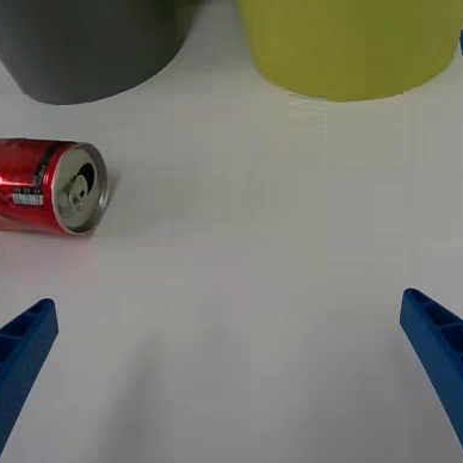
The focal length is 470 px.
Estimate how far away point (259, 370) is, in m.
0.199
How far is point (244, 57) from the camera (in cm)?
38.9
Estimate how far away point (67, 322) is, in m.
0.233
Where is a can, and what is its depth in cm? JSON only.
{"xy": [25, 185], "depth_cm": 24.4}
